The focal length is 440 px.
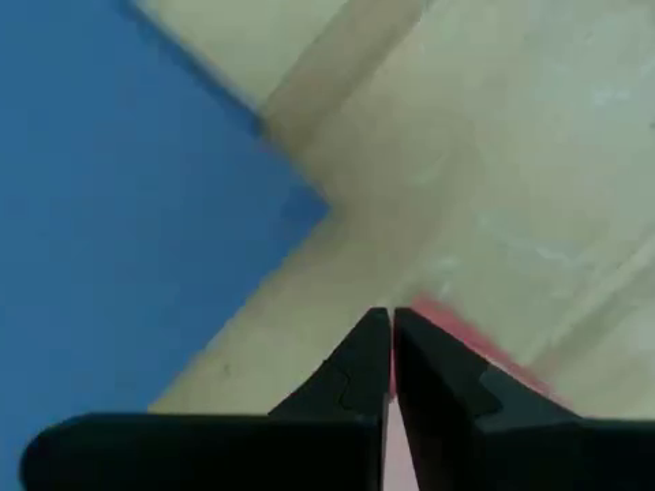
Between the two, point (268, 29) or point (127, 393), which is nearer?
point (268, 29)

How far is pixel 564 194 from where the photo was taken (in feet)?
0.38

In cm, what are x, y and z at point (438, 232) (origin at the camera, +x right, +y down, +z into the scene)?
(3.0, -0.3, 11.9)

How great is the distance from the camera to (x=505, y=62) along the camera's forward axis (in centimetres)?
10.8

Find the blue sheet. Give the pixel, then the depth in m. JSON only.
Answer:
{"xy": [47, 205], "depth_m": 0.113}

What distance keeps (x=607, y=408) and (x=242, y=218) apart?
0.413 feet

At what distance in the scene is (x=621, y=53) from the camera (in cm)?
10.7

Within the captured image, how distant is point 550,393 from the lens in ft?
0.44

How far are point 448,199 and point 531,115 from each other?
0.097ft

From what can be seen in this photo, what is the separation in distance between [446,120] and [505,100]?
15mm

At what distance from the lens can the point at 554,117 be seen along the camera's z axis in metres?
0.11

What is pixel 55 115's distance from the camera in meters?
0.11

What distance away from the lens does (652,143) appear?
0.11m

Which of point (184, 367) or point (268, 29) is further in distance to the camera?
point (184, 367)

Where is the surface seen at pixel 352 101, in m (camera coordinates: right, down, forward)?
(0.006, -0.036, 0.110)

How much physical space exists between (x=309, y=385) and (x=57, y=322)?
0.09 m

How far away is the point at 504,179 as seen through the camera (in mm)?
115

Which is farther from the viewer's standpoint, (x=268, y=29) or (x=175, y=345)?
(x=175, y=345)
